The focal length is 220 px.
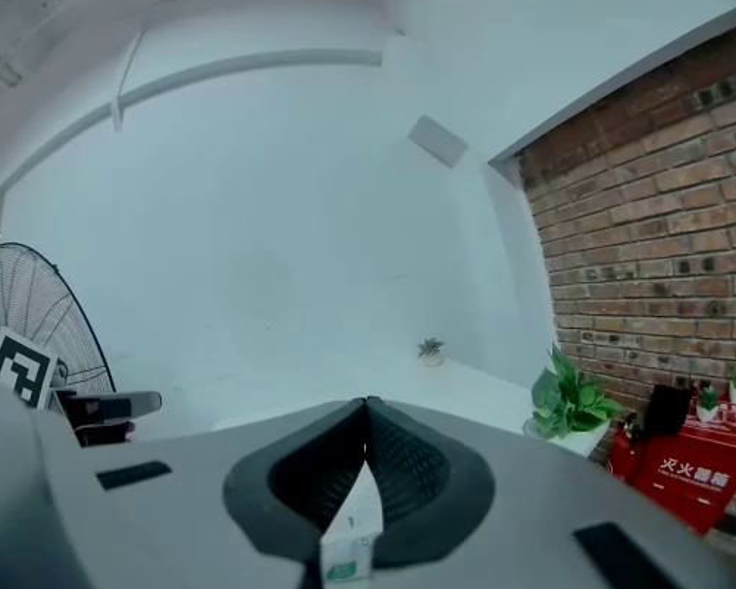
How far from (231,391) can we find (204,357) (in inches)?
5.21

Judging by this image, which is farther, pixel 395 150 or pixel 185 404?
pixel 395 150

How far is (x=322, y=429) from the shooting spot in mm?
78

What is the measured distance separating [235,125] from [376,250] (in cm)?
69.9

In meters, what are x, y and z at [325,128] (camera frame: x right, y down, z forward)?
(-0.160, -0.617, 0.702)

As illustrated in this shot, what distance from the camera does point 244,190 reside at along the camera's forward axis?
2.060ft

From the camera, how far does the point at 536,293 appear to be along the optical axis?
737 mm

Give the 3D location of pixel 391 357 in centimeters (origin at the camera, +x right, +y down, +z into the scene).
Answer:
(7.9, 21.4, 73.4)

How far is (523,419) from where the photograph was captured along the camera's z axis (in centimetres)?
32.4

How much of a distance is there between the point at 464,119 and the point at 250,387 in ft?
4.008

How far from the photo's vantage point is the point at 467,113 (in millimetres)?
663

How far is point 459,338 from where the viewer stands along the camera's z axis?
806 millimetres

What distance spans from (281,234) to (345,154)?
375 millimetres

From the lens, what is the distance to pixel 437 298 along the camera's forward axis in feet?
2.582

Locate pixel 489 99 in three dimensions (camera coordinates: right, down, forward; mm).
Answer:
(424, -680, 559)

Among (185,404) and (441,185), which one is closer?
(185,404)

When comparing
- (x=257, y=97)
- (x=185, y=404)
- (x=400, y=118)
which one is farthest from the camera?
(x=400, y=118)

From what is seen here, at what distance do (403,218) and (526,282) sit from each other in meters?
0.523

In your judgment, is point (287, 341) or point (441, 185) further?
point (441, 185)

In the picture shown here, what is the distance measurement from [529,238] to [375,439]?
940 millimetres

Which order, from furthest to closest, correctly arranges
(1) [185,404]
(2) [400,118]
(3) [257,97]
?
(2) [400,118]
(3) [257,97]
(1) [185,404]

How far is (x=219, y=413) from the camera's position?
582mm

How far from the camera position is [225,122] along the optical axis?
60.4 centimetres
